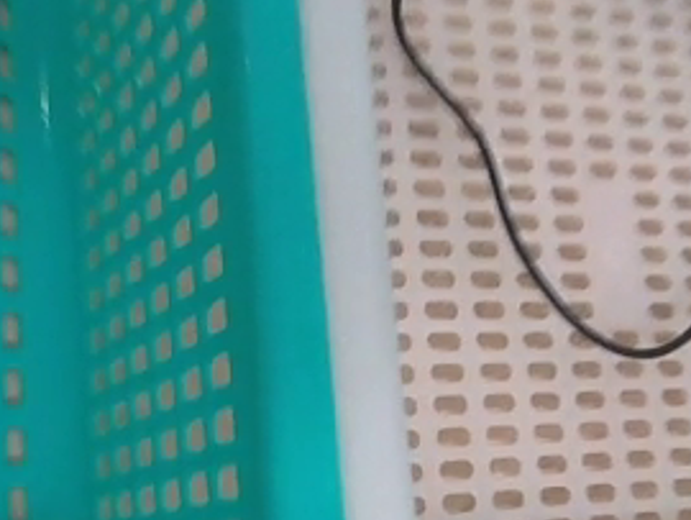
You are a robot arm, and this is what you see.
Work out how far point (254, 395) is from the camera's viewpoint.
174 mm
Point (638, 480) from point (316, 119), distance?
178 mm
is point (29, 280) closer than 100 mm to the camera
no
From where the camera is, is point (464, 231) the more distant one compared to point (316, 119)?
yes
Would you say point (638, 480) sits under 400 mm away from the camera?
yes
What's the distance between point (29, 280) and point (162, 60)?
76 mm
